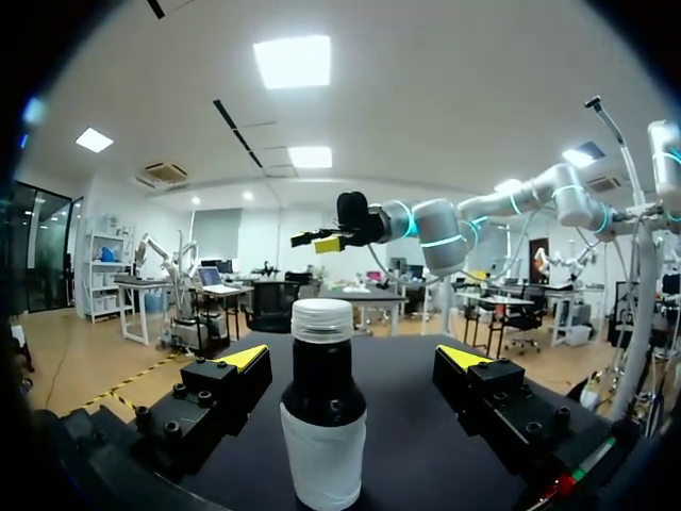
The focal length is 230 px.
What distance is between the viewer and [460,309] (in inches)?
191.84

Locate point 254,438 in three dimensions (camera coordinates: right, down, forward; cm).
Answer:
(-12.5, 23.5, 21.6)

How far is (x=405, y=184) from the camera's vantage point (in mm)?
3513

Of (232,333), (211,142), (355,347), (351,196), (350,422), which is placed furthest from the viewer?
(232,333)

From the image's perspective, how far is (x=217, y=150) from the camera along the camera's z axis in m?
2.279

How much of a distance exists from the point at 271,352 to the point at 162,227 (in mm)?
5064

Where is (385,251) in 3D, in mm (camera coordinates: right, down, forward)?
(796, -241, 4717)

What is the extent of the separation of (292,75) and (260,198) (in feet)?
10.250

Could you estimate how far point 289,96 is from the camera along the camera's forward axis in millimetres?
1545

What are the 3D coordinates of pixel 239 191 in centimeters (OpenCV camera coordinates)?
(-194.2, -129.9, 359.2)

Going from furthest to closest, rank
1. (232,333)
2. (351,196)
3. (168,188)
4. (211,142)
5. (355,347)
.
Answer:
(168,188) > (232,333) > (211,142) > (355,347) > (351,196)

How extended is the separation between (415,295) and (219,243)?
4.521 meters

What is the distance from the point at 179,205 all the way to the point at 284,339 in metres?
5.127

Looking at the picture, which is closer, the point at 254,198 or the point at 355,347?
the point at 355,347

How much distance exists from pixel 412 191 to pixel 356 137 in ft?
5.616

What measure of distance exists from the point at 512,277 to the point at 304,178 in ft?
18.160

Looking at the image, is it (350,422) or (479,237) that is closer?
(350,422)

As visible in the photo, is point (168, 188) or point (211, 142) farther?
point (168, 188)

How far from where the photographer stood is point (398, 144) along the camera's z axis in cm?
240.0

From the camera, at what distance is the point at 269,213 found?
4.612 metres

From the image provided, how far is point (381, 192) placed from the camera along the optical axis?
12.429 feet

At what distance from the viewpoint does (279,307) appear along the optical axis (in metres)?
2.064

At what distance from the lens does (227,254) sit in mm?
4550
